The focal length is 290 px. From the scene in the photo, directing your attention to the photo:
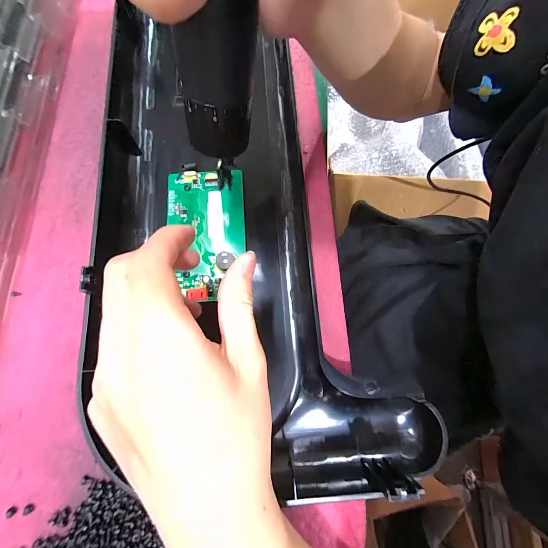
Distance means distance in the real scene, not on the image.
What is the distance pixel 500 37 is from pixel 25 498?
1.451 feet

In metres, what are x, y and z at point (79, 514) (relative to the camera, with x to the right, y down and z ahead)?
(-0.118, 0.147, 0.177)

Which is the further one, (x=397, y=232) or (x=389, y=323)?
(x=397, y=232)

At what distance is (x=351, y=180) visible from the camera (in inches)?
20.61

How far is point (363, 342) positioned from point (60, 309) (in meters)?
0.319

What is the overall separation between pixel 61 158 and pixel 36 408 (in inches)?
7.81

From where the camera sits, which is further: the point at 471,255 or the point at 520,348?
the point at 471,255

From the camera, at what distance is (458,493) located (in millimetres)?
652

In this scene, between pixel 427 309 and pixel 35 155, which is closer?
pixel 35 155

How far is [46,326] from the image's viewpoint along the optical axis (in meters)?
0.210

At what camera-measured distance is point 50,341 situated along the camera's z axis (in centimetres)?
20.8

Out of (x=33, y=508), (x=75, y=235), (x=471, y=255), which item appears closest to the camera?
(x=33, y=508)

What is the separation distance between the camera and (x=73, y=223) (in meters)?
0.232

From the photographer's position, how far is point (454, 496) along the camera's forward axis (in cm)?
64.8

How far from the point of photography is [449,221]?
16.14 inches

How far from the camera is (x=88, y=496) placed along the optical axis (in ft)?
0.590

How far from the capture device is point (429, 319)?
0.352m

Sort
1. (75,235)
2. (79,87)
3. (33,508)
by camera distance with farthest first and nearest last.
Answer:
(79,87) > (75,235) > (33,508)

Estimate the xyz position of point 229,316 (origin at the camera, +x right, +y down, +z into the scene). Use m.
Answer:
(-0.022, 0.021, 0.143)

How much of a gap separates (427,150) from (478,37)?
1.721ft

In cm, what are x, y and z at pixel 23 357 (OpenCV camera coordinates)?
(-17.6, 5.9, 20.4)

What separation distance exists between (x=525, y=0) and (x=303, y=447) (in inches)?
12.86

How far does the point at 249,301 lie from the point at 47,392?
16.4cm
